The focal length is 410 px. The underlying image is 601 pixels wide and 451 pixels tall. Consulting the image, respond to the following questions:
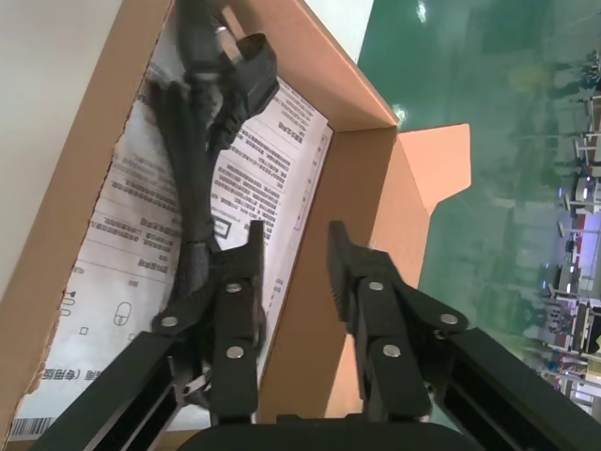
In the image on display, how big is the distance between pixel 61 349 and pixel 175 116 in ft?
0.37

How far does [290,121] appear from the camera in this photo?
25.9 cm

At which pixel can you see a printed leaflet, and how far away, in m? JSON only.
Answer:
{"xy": [128, 254], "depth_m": 0.186}

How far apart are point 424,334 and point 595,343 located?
630.3 cm

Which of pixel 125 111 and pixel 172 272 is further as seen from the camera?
pixel 172 272

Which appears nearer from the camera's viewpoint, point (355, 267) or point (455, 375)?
point (455, 375)

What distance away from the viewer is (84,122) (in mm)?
157

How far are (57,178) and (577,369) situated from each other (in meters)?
6.25

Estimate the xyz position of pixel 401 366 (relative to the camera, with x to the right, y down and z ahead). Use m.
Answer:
(0.020, 0.028, 0.082)

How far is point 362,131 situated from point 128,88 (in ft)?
0.59

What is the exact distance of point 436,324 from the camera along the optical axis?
0.10 m

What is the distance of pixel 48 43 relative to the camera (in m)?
0.15

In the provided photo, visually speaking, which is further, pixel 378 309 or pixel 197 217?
pixel 197 217

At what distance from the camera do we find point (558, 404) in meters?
0.08

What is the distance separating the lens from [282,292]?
277mm

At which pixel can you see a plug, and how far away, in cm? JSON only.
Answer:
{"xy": [247, 70], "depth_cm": 19.2}

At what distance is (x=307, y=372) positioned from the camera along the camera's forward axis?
25.9 centimetres

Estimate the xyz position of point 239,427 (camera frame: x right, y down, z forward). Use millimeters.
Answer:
(-10, 33, 66)

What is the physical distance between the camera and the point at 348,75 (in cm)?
23.1

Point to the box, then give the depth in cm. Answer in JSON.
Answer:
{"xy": [78, 226], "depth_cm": 13.2}
